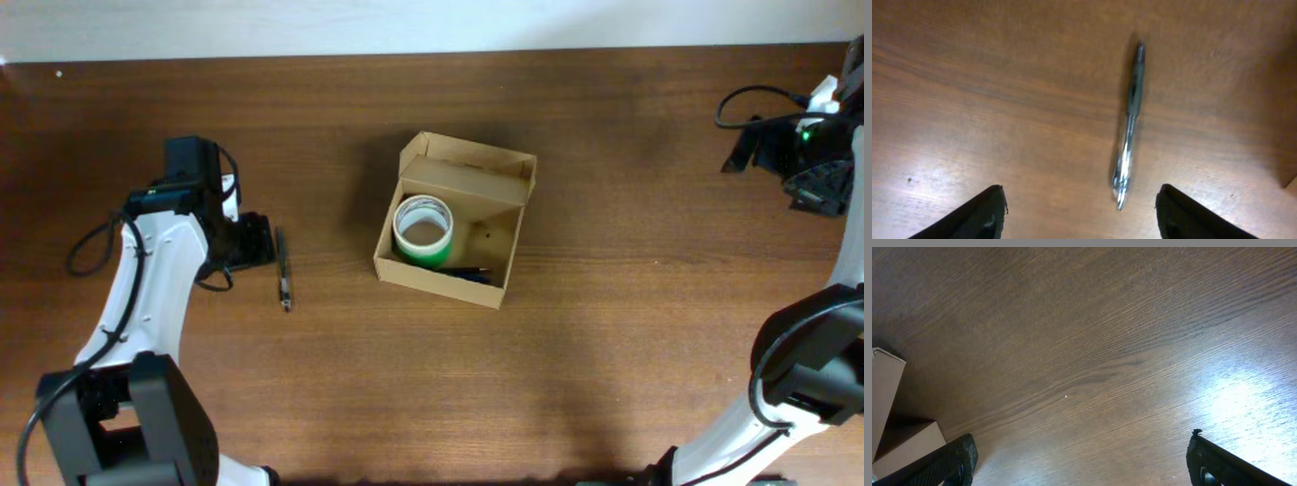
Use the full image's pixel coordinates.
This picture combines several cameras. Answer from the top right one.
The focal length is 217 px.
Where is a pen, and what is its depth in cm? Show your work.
Pixel: (1128, 126)
Edges: (1117, 206), (1141, 43)
Size in pixels = sqrt((1141 - 1117)^2 + (206 - 43)^2) = 165 px
True size ≈ 14.1 cm
Depth = focal length * true size / size in pixels = 217 * 14.1 / 165 = 18.5 cm
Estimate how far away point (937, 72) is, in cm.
17.1
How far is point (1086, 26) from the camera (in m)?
0.163
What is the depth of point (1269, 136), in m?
0.182
